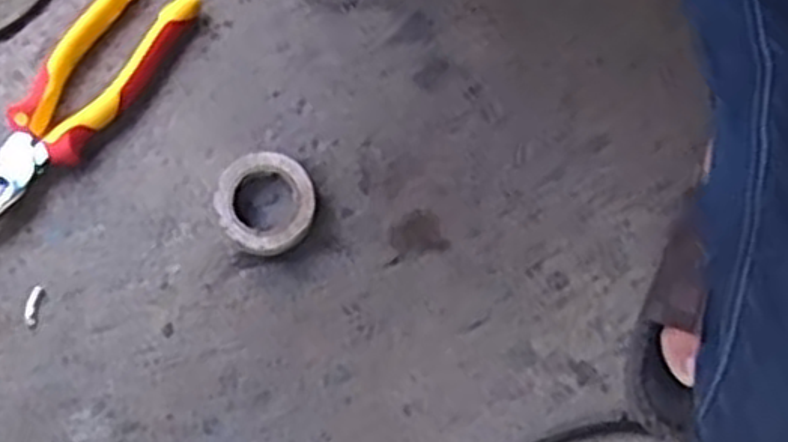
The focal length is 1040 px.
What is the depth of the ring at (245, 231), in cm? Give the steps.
Endpoints: (264, 151), (265, 257)
Real size ≈ 6.5 cm
Size in the image = sqrt((265 - 264)^2 + (257 - 151)^2) = 106 px
Distance = focal length * real size / size in the image = 1040 * 6.5 / 106 = 63.8 cm
